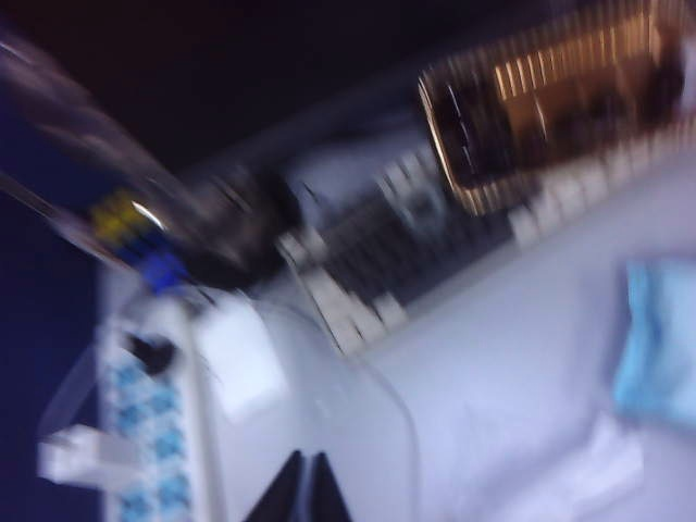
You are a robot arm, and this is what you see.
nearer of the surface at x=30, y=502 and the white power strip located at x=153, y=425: The surface at x=30, y=502.
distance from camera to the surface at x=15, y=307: 49 centimetres.
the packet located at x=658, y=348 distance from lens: 38 centimetres.
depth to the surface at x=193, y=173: 38 centimetres.
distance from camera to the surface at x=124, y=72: 29 centimetres.
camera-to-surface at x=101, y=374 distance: 54 centimetres.
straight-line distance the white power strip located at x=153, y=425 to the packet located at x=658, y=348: 44 centimetres.
